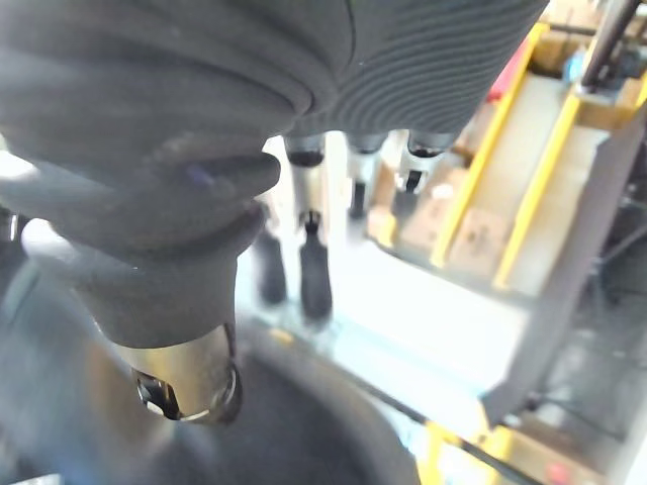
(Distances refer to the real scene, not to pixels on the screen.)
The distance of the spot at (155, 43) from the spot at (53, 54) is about 2 cm.
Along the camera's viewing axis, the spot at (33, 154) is 7 cm out.
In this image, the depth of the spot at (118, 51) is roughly 7 cm.
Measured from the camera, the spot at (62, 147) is 7 cm away.
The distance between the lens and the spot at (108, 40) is 6 cm.
